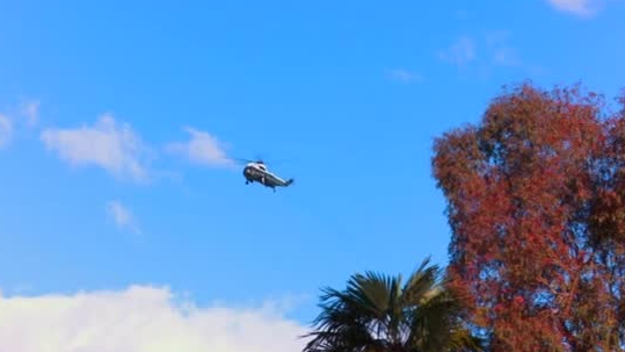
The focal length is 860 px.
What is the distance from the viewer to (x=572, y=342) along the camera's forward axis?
23016 millimetres

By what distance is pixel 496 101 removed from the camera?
26619 mm

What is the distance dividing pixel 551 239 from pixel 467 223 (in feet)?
7.50

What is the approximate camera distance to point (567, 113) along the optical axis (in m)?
25.7

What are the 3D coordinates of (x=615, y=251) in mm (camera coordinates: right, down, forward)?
(8496, 2115, 24010)

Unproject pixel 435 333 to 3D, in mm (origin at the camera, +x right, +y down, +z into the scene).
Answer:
(2671, 3426, 18622)

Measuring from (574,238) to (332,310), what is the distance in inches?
335

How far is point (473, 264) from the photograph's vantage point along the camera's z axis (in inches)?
922

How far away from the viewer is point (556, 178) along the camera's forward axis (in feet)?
78.4

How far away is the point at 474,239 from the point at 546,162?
328 centimetres

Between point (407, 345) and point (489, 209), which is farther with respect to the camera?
point (489, 209)

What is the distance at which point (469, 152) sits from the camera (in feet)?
84.8

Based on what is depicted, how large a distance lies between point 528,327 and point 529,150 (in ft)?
18.8

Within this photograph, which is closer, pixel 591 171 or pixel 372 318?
pixel 372 318

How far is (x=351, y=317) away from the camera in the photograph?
19587 mm

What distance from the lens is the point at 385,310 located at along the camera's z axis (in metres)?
19.4

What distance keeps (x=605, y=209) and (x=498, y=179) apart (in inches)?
124

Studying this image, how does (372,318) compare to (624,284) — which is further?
(624,284)

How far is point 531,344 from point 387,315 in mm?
4611

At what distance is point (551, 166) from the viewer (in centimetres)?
2418

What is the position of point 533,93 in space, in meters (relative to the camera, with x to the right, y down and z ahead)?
(6.82, -2.53, 26.31)
